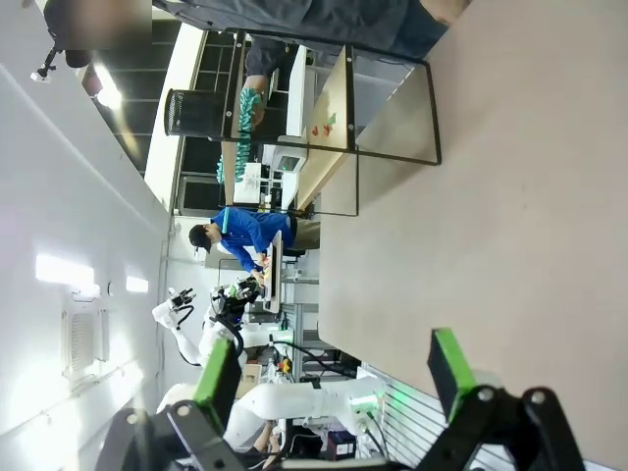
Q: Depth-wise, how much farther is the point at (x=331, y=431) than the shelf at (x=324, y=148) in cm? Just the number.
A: 178.9
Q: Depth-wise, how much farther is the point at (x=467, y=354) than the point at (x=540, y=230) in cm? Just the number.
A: 11.0
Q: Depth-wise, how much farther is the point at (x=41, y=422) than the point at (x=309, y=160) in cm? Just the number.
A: 93.8
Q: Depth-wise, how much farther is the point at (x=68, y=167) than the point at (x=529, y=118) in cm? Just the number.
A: 189.1
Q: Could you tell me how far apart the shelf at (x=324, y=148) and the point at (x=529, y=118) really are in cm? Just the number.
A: 29.6
